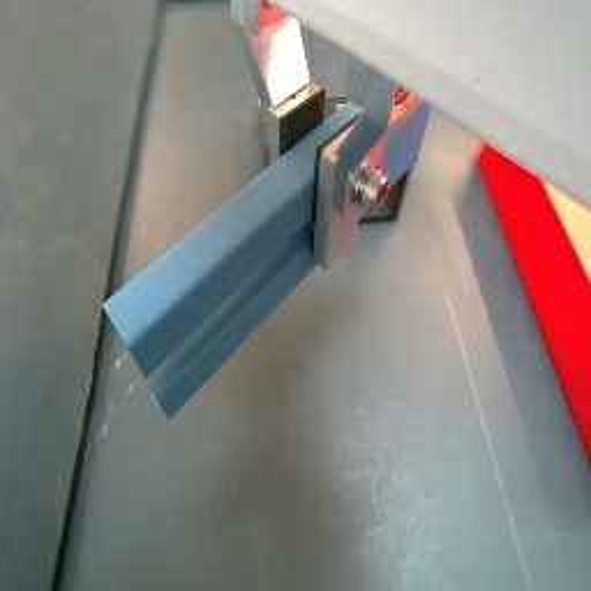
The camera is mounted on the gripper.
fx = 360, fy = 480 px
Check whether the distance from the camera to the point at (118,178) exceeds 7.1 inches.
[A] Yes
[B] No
[A] Yes
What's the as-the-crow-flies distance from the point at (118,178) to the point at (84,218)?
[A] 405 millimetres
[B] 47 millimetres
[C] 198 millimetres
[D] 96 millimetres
[B] 47 millimetres
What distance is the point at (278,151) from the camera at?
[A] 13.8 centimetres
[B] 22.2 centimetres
[A] 13.8 centimetres
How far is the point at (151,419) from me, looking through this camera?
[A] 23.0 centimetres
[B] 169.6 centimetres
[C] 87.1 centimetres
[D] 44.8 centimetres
[A] 23.0 centimetres
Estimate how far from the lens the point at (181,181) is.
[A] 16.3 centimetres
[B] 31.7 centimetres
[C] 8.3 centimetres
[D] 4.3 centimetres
[B] 31.7 centimetres
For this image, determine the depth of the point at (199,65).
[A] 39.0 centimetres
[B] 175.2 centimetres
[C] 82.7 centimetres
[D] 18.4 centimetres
[A] 39.0 centimetres
